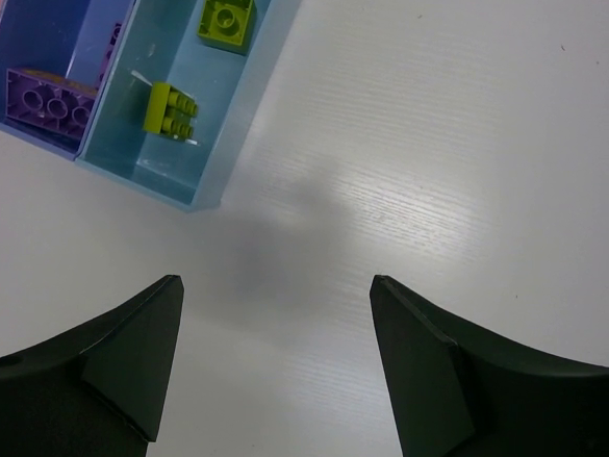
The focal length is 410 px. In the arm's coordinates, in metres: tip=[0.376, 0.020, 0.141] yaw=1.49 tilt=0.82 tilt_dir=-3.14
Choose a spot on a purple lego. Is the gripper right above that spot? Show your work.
Purple lego: pixel (50, 101)
Going straight down, the gripper lands at: (297, 247)
Gap right in the picture ≈ -0.156 m
Gap up in the picture ≈ 0.099 m
Picture right, in the arm's axes = (cos(yaw), sin(yaw)) = (cos(1.49), sin(1.49)) = (0.081, 0.997)
Picture up, in the arm's axes = (-sin(yaw), cos(yaw)) = (-0.997, 0.081)
Move = gap right × picture right + gap up × picture up = -0.156 × (0.081, 0.997) + 0.099 × (-0.997, 0.081) = (-0.111, -0.148) m
Target = tip + move = (0.376, 0.020) + (-0.111, -0.148) = (0.265, -0.128) m
Distance to move = √((-0.111)² + (-0.148)²) = 0.185 m
Lined up (within 0.02 m)? 0.185 ≥ 0.02, so no
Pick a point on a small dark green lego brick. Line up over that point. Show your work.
Small dark green lego brick: pixel (228, 15)
Going straight down, the gripper lands at: (297, 247)
Gap right in the picture ≈ -0.045 m
Gap up in the picture ≈ 0.161 m
Picture right, in the arm's axes = (cos(yaw), sin(yaw)) = (cos(1.49), sin(1.49)) = (0.081, 0.997)
Picture up, in the arm's axes = (-sin(yaw), cos(yaw)) = (-0.997, 0.081)
Move = gap right × picture right + gap up × picture up = -0.045 × (0.081, 0.997) + 0.161 × (-0.997, 0.081) = (-0.164, -0.032) m
Target = tip + move = (0.376, 0.020) + (-0.164, -0.032) = (0.212, -0.012) m
Distance to move = √((-0.164)² + (-0.032)²) = 0.167 m
Lined up before moving (within 0.02 m)? 0.167 ≥ 0.02, so no
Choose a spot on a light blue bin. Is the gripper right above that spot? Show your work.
Light blue bin: pixel (161, 49)
Going straight down, the gripper lands at: (297, 247)
Gap right in the picture ≈ -0.088 m
Gap up in the picture ≈ 0.136 m
Picture right, in the arm's axes = (cos(yaw), sin(yaw)) = (cos(1.49), sin(1.49)) = (0.081, 0.997)
Picture up, in the arm's axes = (-sin(yaw), cos(yaw)) = (-0.997, 0.081)
Move = gap right × picture right + gap up × picture up = -0.088 × (0.081, 0.997) + 0.136 × (-0.997, 0.081) = (-0.143, -0.077) m
Target = tip + move = (0.376, 0.020) + (-0.143, -0.077) = (0.233, -0.057) m
Distance to move = √((-0.143)² + (-0.077)²) = 0.162 m
Lined up (within 0.02 m)? 0.162 ≥ 0.02, so no
